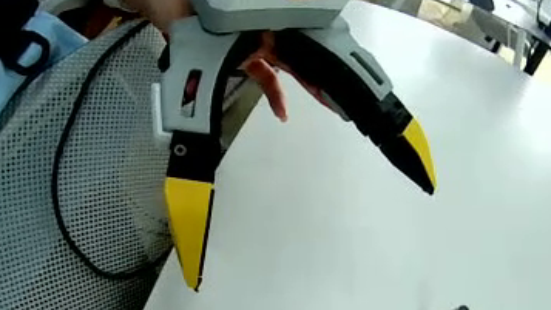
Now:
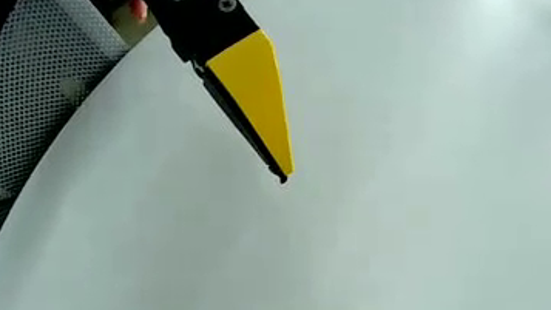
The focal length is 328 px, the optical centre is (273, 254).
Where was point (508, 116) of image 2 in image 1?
[467, 147]
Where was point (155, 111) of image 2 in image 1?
[275, 185]
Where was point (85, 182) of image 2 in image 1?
[239, 239]
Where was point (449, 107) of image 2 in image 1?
[436, 152]
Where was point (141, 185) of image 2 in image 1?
[288, 233]
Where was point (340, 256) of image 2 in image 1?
[420, 247]
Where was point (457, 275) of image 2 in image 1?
[479, 241]
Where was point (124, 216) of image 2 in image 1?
[283, 255]
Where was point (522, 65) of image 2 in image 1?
[463, 111]
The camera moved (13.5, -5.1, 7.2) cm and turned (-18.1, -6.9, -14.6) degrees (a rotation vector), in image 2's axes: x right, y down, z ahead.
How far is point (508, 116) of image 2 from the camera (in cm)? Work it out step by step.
Match in image 1: (467, 147)
Lens distortion: too large to triangulate
Depth by eye ~ 18.6 cm
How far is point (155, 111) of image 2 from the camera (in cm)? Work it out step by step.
Match in image 1: (275, 185)
Lens distortion: too large to triangulate
Depth by eye ~ 18.2 cm
